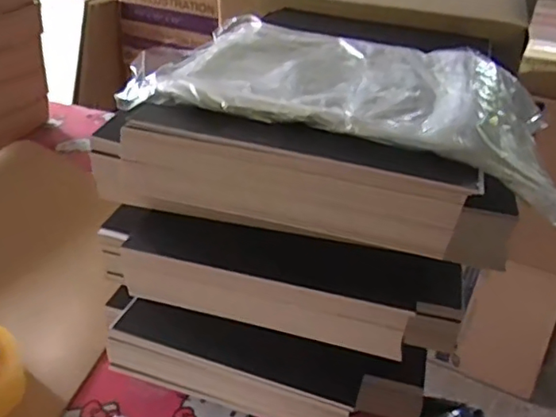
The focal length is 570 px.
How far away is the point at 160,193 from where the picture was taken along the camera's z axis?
18.15 inches

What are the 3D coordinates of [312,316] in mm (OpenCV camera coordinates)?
(29, 92, 481)

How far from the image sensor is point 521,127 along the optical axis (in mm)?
497

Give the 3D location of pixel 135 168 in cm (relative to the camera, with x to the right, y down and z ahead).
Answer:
(-11.2, -3.1, 44.8)

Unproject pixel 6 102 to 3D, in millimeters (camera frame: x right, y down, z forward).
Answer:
(-514, -200, 1084)

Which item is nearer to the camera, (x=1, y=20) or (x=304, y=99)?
(x=304, y=99)

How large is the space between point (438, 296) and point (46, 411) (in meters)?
0.434

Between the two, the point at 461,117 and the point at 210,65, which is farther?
the point at 210,65

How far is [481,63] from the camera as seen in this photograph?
1.798ft

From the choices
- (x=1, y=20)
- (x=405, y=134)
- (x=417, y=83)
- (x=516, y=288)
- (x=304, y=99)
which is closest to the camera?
(x=405, y=134)

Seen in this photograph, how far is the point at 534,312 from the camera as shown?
1.781 metres

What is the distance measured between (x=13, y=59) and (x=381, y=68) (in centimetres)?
82.8

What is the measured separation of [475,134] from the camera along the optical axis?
41.2 cm

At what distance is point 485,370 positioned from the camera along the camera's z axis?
1.805m

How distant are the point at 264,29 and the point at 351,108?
205 mm

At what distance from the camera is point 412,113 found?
44.2cm

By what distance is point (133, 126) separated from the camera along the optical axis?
1.385 ft

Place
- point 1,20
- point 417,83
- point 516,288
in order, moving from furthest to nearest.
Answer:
point 516,288, point 1,20, point 417,83

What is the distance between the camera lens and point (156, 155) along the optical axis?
42.9cm

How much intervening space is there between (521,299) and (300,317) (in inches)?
59.24

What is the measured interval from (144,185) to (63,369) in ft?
1.071

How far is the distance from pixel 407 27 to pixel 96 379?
55.6 centimetres
